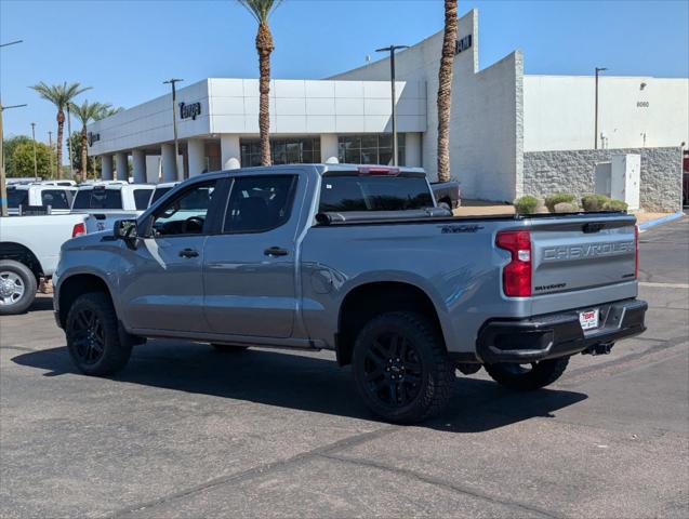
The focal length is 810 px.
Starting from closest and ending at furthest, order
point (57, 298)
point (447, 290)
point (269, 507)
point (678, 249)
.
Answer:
1. point (269, 507)
2. point (447, 290)
3. point (57, 298)
4. point (678, 249)

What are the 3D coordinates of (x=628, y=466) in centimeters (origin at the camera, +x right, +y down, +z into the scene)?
(185, 135, 527)

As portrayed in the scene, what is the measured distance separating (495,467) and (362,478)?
0.88 m

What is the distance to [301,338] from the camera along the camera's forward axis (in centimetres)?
679

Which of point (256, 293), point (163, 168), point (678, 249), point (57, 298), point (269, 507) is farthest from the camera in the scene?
point (163, 168)

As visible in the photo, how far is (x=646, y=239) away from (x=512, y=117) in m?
13.3

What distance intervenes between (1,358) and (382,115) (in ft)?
145

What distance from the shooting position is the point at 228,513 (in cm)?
459

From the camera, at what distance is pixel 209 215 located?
24.4ft

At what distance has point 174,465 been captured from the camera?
5473 millimetres

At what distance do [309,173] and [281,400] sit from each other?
2037 mm

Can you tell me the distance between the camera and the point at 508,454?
554 centimetres

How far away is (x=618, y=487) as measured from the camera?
491 centimetres

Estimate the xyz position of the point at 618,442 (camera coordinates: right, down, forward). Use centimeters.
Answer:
(195, 131, 579)

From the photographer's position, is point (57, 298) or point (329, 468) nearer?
point (329, 468)

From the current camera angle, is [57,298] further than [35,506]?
Yes

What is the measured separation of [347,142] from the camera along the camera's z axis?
5366 cm

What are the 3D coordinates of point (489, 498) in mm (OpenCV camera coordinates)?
(842, 1392, 4711)

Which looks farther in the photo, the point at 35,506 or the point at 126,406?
the point at 126,406

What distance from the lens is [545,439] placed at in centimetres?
588

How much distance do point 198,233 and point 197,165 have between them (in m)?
48.5

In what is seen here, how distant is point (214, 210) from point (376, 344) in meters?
2.11

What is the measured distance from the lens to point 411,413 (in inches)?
242
